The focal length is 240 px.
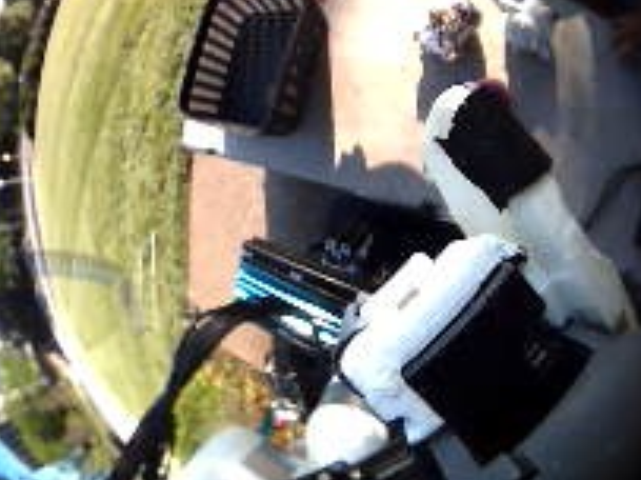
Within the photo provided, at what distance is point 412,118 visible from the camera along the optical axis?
439 mm

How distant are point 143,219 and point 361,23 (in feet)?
7.324

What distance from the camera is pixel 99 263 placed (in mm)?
1431

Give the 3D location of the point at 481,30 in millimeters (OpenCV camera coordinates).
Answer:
(349, -406, 316)

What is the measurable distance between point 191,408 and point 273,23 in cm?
232.7

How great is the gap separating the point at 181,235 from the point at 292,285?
5.144 feet

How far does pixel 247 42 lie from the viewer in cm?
50.1

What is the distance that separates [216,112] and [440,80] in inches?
23.67

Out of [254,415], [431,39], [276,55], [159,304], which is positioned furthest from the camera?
[159,304]

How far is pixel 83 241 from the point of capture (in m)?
2.879

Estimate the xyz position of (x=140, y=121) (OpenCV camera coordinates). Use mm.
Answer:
(-1516, -960, 1519)

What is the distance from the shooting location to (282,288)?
1.495ft

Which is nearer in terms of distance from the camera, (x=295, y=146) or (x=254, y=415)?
(x=295, y=146)

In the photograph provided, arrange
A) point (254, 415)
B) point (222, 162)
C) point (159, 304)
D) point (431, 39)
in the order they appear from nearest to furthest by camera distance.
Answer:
1. point (431, 39)
2. point (222, 162)
3. point (254, 415)
4. point (159, 304)

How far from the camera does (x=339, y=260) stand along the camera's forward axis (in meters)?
0.444

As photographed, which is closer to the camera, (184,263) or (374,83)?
(374,83)

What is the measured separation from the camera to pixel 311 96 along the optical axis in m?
0.495

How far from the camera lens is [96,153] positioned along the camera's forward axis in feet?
6.730

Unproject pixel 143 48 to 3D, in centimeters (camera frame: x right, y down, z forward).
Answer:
(-152.2, -161.7, 130.6)

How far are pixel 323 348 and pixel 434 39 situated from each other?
23.91 inches

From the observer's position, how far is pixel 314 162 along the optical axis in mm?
553

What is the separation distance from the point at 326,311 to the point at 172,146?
1.644 metres

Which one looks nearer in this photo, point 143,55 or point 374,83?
point 374,83
